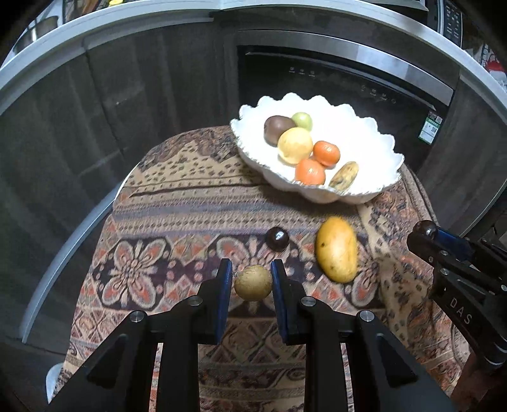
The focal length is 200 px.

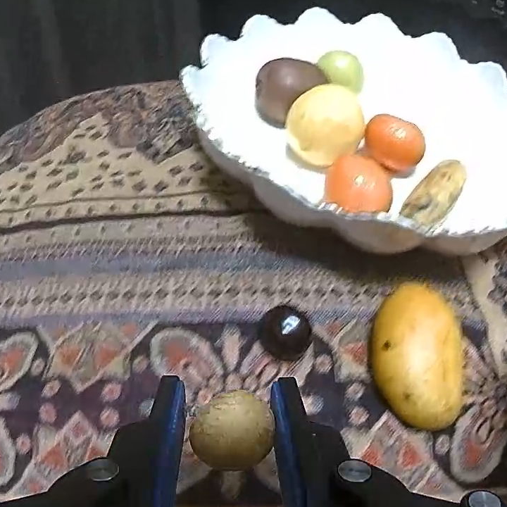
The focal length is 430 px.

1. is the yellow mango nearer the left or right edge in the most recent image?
right
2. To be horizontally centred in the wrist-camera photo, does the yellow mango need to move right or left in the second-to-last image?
left
